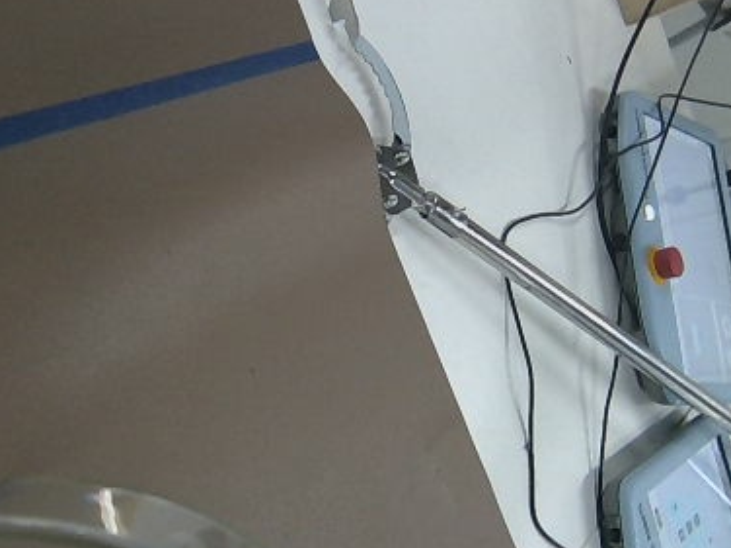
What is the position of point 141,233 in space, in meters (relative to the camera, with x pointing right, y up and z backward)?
(-0.087, 0.016, -0.348)

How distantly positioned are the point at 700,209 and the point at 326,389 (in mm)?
654

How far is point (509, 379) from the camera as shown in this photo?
69.0 centimetres

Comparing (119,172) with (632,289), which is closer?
(119,172)

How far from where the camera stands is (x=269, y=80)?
0.413m

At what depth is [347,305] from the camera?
1.379 ft

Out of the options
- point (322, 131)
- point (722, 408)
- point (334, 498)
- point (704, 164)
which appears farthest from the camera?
point (704, 164)

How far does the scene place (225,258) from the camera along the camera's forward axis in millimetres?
374

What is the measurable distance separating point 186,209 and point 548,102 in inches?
20.53

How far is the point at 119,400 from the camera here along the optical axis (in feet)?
1.069

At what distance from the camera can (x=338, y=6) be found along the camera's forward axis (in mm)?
607

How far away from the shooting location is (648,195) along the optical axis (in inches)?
33.27

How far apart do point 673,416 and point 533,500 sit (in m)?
0.248

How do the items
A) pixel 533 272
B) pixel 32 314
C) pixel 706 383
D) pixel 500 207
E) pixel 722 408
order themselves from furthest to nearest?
pixel 706 383 > pixel 722 408 > pixel 500 207 > pixel 533 272 > pixel 32 314

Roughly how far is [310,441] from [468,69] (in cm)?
43.0

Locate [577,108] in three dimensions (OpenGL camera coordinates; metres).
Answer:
(0.195, 0.152, -0.850)

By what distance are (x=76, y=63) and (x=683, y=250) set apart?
0.686 m

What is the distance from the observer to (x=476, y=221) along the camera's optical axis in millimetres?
701

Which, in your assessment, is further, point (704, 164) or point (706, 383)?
point (704, 164)

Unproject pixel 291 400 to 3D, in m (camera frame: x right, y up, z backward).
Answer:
(-0.032, -0.054, -0.385)

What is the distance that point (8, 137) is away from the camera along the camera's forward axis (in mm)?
316

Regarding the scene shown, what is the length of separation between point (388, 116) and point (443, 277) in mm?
121

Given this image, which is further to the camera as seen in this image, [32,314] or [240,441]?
[240,441]
